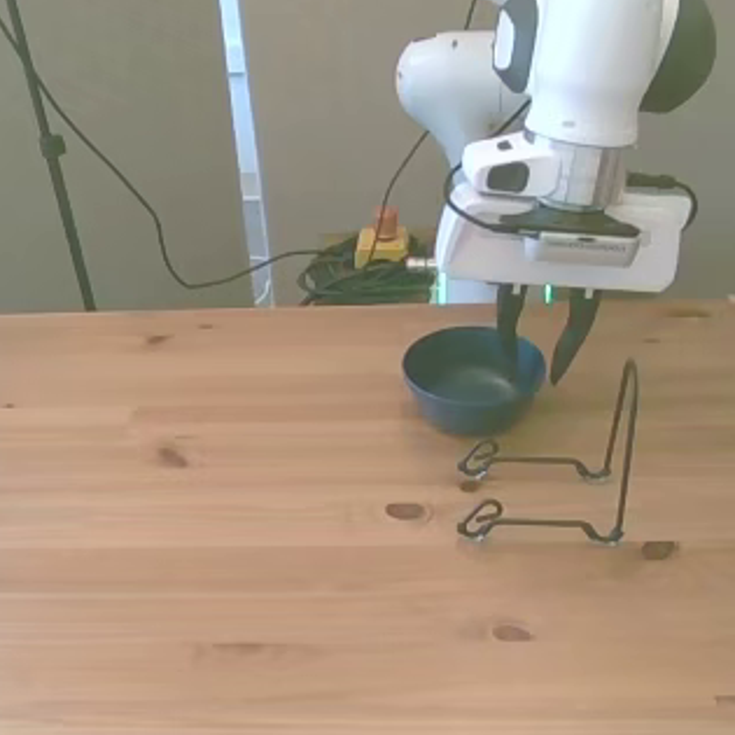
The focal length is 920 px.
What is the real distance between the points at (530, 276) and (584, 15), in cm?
20.5
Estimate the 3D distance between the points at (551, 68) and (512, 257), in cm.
15.0
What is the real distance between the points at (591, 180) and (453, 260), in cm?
12.4
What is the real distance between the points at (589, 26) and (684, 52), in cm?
13.7
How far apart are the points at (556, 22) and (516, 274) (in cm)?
19.5
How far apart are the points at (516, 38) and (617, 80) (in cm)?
9.6
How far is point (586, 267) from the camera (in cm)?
75.0
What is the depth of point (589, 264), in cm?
74.9
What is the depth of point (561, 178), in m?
0.69
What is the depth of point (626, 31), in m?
0.64
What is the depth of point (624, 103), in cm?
66.8
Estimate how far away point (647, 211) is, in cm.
72.9
